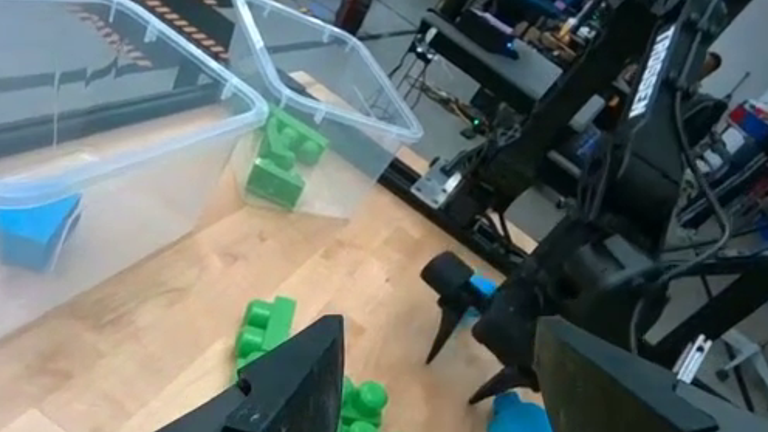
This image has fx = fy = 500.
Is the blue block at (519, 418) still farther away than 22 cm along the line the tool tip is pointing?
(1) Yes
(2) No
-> 1
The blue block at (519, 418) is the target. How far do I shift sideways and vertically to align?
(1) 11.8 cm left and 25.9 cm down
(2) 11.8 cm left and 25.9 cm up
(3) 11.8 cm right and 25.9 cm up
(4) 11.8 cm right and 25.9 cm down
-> 4
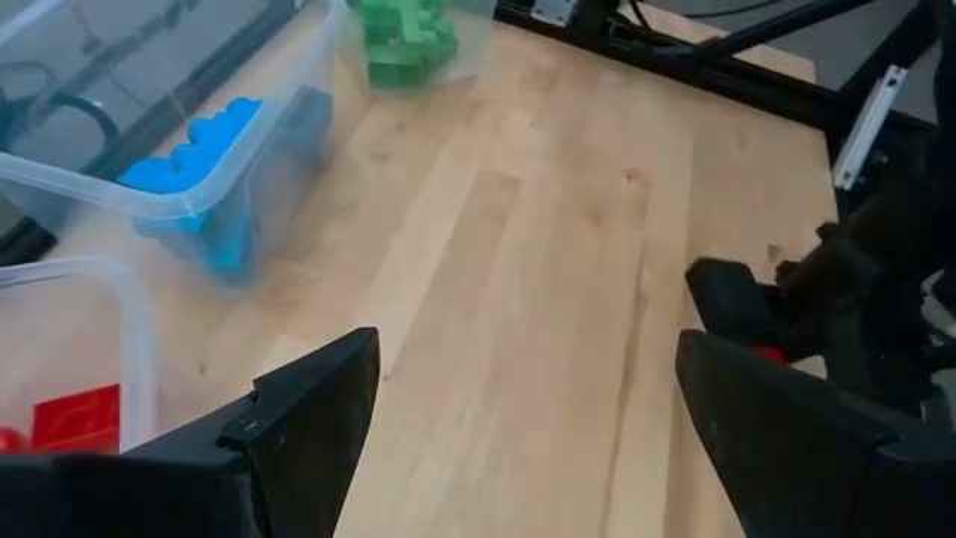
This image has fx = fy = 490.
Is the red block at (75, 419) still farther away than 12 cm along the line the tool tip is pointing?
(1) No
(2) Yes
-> 2
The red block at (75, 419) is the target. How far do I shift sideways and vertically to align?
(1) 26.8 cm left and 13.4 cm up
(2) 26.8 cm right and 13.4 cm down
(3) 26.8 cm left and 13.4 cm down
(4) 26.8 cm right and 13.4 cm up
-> 3
